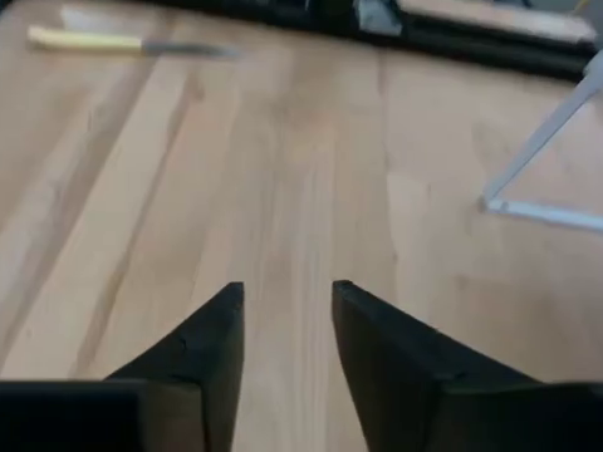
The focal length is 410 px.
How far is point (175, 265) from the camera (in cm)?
27.7
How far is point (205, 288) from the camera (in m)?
0.270
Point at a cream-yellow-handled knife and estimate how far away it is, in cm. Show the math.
Location: (52, 38)
Opposite edges: (28, 36), (226, 56)
Apparent size = √((226 − 28)² + (56 − 36)²) = 199 px
Actual size ≈ 19.7 cm
Distance = focal length × actual size / apparent size = 410 × 19.7 / 199 = 40.6 cm
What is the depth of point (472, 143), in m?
0.391
